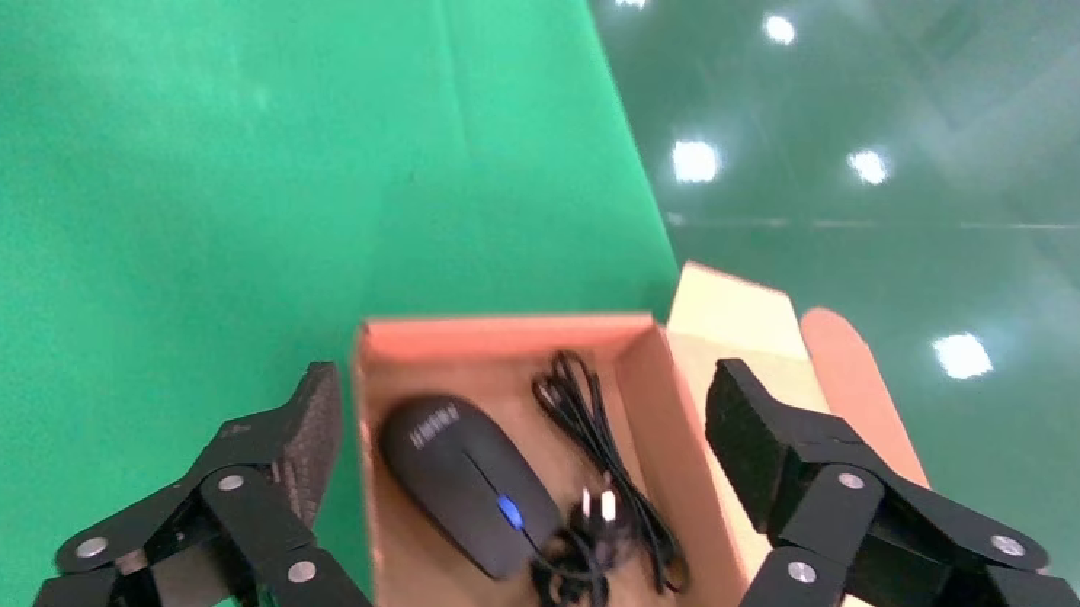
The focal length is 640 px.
End to end, the mouse at (460,468) spans about 0.105 metres.
Along the camera's viewing axis, the box at (473,356) is 0.376 metres out.
Measured across, the mouse at (460,468) comes to 0.057 metres.
Relative to the camera, the mouse at (460,468) sits at a depth of 0.320 metres.
